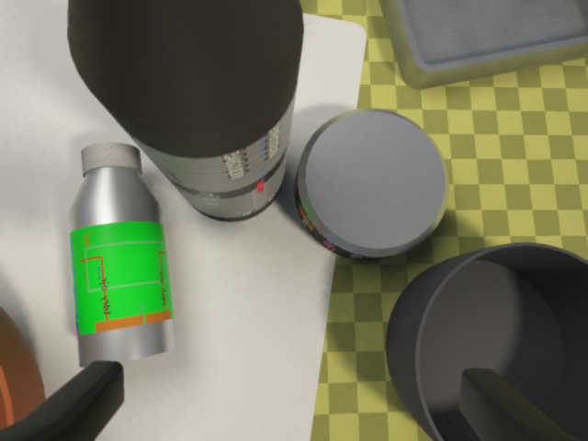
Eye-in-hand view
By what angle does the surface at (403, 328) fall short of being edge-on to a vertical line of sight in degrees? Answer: 2 deg
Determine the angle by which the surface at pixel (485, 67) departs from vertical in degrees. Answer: 0 deg
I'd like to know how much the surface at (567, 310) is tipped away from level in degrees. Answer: 85 deg
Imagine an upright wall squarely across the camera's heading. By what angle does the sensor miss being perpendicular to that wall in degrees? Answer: 11 deg
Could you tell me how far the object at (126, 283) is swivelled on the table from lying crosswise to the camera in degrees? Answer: 81 deg
